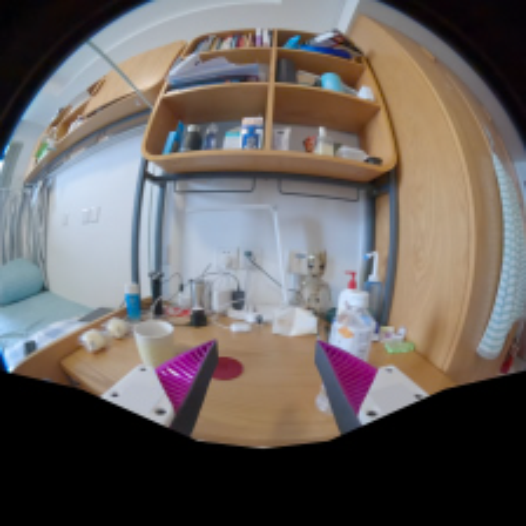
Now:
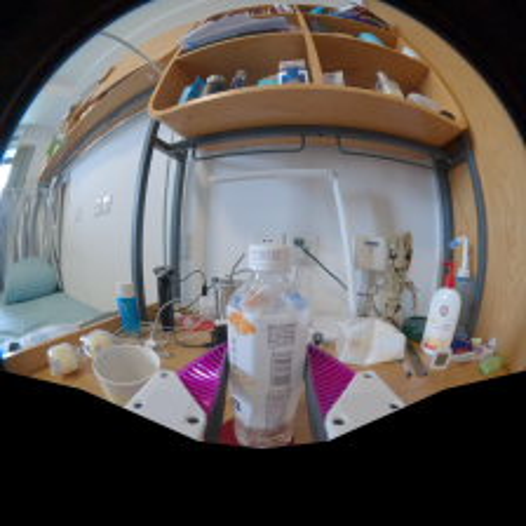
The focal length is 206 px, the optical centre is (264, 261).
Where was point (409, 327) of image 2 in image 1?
[329, 315]
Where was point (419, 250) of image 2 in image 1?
[341, 259]
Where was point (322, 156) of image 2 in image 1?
[269, 189]
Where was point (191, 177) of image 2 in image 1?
[170, 200]
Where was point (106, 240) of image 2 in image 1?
[95, 246]
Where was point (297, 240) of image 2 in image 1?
[246, 253]
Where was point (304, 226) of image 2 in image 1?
[253, 242]
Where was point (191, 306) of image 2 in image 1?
[171, 299]
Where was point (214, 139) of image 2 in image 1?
[190, 177]
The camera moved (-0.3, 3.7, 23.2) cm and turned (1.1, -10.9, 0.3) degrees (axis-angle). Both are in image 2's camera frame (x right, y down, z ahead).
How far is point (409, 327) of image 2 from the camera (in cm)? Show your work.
Same point in image 1: (329, 315)
Lens distortion: too large to triangulate
Depth by eye ≈ 38.6 cm
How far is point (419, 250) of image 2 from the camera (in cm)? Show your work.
Same point in image 1: (341, 259)
Lens distortion: too large to triangulate
Depth by eye ≈ 47.2 cm
